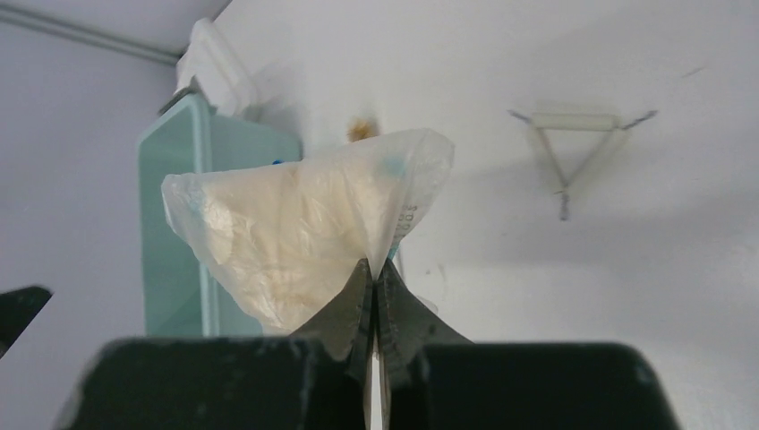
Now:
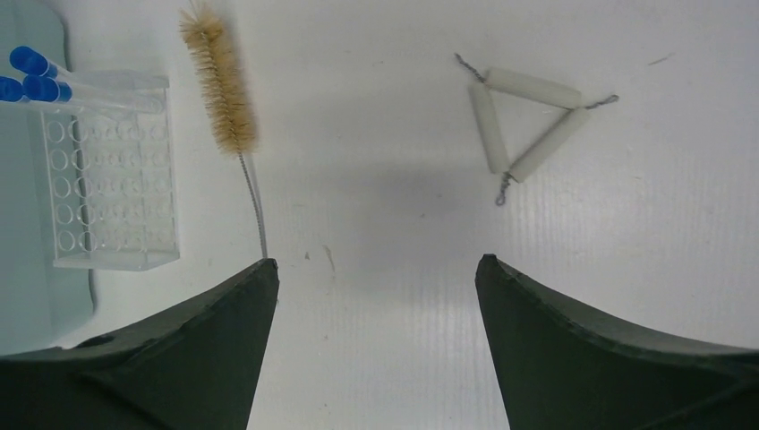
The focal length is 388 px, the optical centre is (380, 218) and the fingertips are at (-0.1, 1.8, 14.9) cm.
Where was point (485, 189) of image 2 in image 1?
[549, 208]
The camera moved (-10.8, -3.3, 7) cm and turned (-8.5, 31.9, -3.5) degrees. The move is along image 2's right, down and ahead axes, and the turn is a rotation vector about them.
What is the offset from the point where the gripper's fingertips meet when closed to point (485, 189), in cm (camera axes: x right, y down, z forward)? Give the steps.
In image 1: (549, 208)
Lens distortion: small
With the camera's turn undone = (549, 208) rotated by (8.5, -31.9, 3.5) degrees = (325, 155)
Disparity in x = 325 - 485 = -160 px
Pixels from centre = 325 - 380 = -55 px
Depth = (focal length * move right - pixels from centre * move ahead) / disparity = (388 * (-10.8) - (-55) * 7) / (-160) = (-4190.4 - (-385)) / (-160) = -3805.4 / (-160) = 23.8 cm
Right of the camera = (x - centre x) * depth / focal length = (485 - 380) * 23.8 / 388 = 6.4 cm
Down from the camera = (y - centre y) * depth / focal length = (189 - 218) * 23.8 / 388 = -1.8 cm
From the fingertips = (right, down, depth) - fingertips = (6.4, -1.8, 23.8) - (-0.1, 1.8, 14.9) = (6.5, -3.6, 8.9) cm
Between the fingers? no
